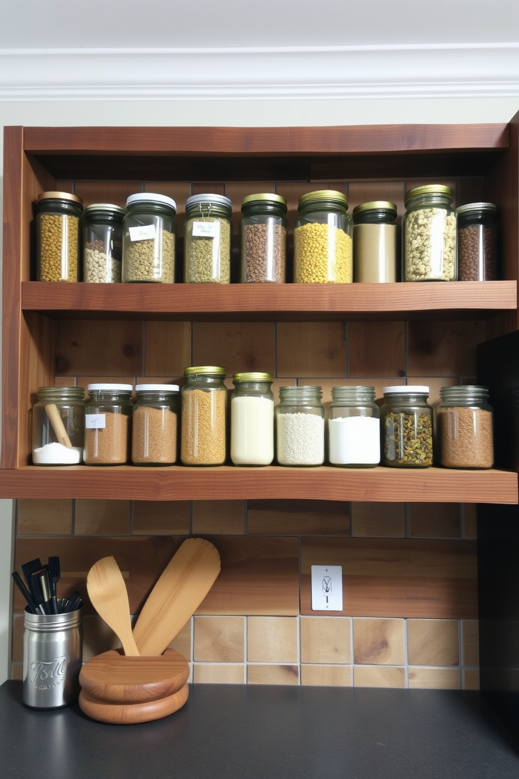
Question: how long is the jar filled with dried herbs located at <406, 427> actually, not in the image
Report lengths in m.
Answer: 0.14 m

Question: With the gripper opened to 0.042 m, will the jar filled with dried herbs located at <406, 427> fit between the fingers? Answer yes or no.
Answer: no

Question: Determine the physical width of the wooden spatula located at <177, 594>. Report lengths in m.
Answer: 0.09 m

